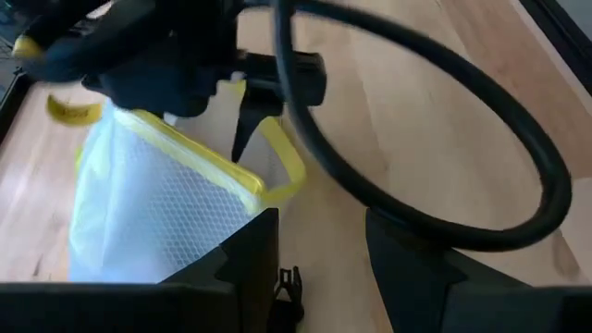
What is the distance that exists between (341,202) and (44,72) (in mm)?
189

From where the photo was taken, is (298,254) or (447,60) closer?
(447,60)

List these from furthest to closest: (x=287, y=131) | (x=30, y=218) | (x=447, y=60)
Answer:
(x=30, y=218) > (x=287, y=131) > (x=447, y=60)

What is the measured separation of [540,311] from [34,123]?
2.132 feet

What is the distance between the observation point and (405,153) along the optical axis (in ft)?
0.758

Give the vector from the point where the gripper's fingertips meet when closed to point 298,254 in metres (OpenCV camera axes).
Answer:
(-0.010, 0.045, 0.116)

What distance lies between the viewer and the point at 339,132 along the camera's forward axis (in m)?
0.262

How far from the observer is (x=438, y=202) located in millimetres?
206

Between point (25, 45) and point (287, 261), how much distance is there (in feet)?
0.627

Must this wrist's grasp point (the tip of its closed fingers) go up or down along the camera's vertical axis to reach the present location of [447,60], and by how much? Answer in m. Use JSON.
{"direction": "up", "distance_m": 0.060}

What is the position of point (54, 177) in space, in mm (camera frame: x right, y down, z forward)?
(-325, 11, 395)

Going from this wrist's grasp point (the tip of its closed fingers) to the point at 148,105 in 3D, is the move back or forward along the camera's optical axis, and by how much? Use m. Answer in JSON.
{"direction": "forward", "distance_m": 0.042}

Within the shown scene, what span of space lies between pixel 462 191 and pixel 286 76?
16.3 cm

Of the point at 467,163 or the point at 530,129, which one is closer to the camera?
the point at 530,129

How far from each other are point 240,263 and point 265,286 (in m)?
0.017

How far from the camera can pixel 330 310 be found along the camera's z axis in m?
0.201

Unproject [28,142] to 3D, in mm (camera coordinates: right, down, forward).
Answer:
(-424, -41, 465)

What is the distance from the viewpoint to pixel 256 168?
0.268m

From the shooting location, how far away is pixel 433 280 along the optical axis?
0.064m

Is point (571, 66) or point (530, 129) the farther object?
point (571, 66)

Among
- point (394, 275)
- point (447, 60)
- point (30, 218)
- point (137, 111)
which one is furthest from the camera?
point (30, 218)

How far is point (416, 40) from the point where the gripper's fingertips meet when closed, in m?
0.076

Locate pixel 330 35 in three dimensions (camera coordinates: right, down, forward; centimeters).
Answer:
(3.5, -14.3, 32.1)

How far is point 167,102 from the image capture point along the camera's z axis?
0.486 feet

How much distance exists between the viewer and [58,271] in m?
0.311

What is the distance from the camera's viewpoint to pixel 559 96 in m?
0.208

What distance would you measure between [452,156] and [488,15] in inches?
5.65
